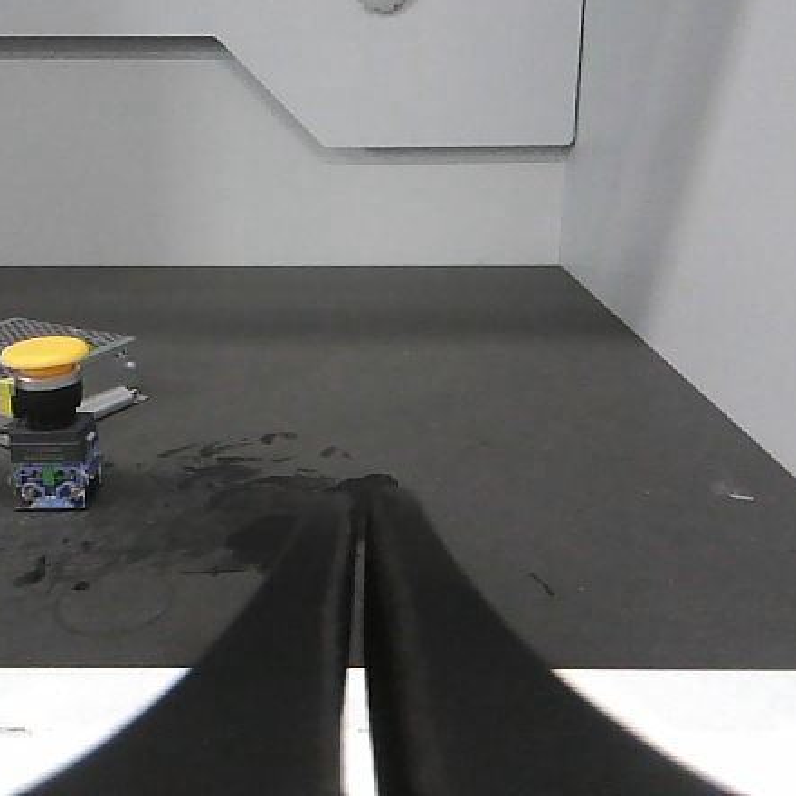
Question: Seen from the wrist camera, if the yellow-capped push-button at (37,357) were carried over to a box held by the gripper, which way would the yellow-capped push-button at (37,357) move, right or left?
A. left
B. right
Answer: B

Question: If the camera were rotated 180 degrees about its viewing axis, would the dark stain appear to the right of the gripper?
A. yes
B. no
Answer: A

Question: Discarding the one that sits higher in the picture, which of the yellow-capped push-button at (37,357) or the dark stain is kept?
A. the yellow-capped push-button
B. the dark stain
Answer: B

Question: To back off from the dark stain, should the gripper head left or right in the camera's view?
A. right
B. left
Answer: A

